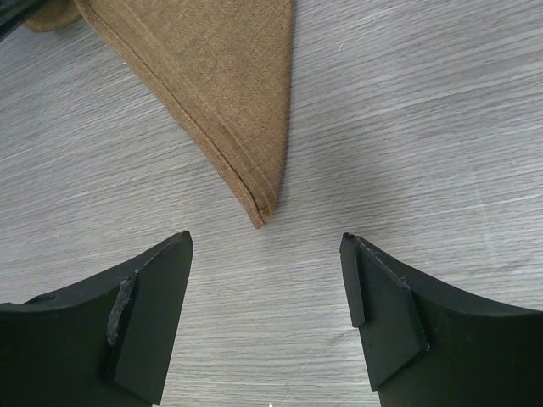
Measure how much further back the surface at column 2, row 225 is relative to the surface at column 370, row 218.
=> Looks like 115 mm.
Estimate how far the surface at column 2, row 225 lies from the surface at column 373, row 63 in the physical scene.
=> ~362 mm
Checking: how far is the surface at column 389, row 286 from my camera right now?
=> The depth is 95 mm.
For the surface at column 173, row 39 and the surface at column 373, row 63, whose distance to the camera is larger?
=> The surface at column 173, row 39 is farther.
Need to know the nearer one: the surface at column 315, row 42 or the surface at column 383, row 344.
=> Should be the surface at column 383, row 344.
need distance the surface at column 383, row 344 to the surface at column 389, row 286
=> I get 20 mm.
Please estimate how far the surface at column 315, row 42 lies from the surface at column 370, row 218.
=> Roughly 114 mm in a straight line.
